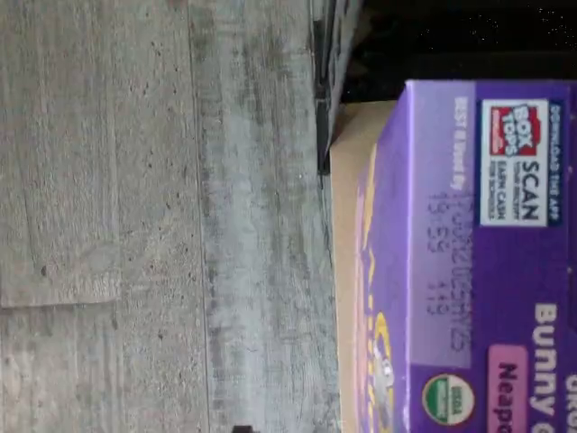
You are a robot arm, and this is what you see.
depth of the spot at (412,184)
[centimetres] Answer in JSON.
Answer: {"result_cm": 10.9}
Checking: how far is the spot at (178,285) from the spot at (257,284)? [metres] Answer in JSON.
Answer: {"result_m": 0.055}
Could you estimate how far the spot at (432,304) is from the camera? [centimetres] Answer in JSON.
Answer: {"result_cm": 10.7}
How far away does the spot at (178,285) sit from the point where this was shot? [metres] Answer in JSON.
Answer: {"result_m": 0.380}
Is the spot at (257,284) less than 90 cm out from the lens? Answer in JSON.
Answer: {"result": true}
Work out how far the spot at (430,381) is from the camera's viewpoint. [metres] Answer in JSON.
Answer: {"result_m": 0.107}
